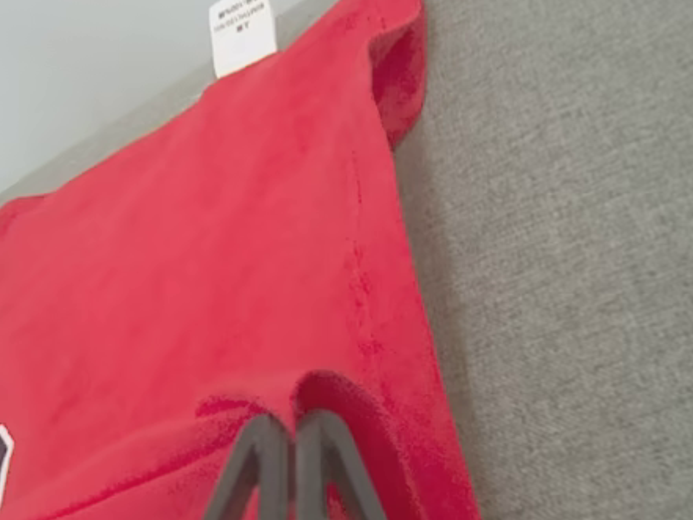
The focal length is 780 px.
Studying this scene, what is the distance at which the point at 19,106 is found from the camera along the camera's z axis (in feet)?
1.85

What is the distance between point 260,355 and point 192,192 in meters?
0.09

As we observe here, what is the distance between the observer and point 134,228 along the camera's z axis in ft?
0.89

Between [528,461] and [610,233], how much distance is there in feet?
0.18

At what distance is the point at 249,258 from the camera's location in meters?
0.22

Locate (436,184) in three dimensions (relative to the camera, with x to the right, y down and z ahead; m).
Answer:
(0.023, -0.019, 0.208)

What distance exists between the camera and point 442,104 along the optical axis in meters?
0.23

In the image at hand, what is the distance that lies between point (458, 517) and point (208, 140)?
0.604ft

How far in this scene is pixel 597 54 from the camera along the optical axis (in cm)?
20.9

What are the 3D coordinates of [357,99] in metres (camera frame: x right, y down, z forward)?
(0.003, -0.045, 0.237)

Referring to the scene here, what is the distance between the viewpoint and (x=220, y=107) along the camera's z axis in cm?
28.9

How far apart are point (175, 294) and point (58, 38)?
36.3 cm

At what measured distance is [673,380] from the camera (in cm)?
13.9

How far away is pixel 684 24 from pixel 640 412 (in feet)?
0.35

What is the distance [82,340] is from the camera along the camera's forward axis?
24.2 centimetres

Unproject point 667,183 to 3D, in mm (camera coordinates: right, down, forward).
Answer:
(67, -15, 169)

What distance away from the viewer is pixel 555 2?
0.776 ft

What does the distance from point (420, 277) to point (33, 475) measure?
0.399 feet
